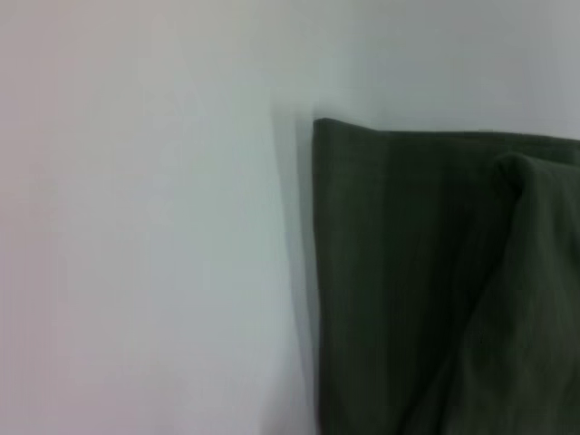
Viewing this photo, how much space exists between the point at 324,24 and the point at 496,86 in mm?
91

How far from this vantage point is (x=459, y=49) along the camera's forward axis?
254mm

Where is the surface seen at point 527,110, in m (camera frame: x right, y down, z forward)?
(0.116, -0.053, 0.265)

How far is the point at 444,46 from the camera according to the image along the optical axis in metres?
0.250

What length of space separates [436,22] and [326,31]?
0.189 feet

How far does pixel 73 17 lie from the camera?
18.5cm

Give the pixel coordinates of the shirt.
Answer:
[435,273]

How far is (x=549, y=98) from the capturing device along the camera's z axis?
27.0cm

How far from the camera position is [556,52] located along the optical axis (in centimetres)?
27.5

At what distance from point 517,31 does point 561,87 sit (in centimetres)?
3.6

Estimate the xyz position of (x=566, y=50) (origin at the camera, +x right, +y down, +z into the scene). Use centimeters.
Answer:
(14.1, -8.5, 27.8)

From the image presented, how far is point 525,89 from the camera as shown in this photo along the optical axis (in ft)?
0.869

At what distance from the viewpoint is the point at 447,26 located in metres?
0.251

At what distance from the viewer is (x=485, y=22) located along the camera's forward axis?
10.21 inches
